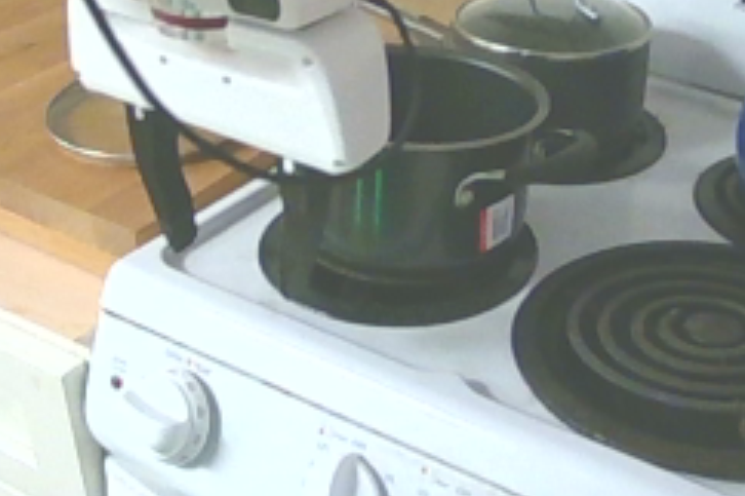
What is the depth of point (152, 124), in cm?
68.1
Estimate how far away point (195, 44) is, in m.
0.627
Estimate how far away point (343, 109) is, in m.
0.581
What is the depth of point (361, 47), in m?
0.588
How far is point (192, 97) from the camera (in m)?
0.641
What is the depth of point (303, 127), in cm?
60.3
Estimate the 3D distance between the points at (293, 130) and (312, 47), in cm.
5.6
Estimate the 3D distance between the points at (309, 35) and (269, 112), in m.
0.061
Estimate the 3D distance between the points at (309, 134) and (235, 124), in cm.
5.1
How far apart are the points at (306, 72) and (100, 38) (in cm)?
15.0
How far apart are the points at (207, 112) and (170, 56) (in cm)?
3.5
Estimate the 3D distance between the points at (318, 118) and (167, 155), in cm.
13.7
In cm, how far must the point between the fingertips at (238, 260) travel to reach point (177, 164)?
6.5
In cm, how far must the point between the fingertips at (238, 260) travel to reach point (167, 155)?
7.3
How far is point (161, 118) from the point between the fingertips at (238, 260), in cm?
9.3
